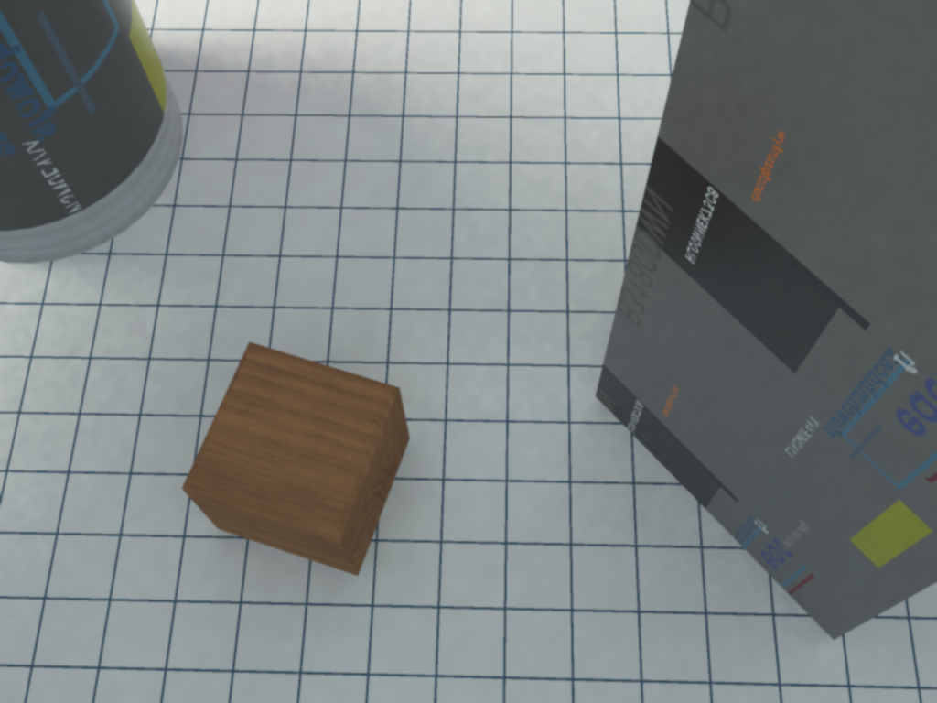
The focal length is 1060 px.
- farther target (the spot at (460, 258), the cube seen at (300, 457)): the spot at (460, 258)
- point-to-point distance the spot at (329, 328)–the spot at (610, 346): 69 millimetres
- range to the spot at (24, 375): 240 millimetres
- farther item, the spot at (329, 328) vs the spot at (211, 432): the spot at (329, 328)
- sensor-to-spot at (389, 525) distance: 224 millimetres
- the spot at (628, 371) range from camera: 210 millimetres
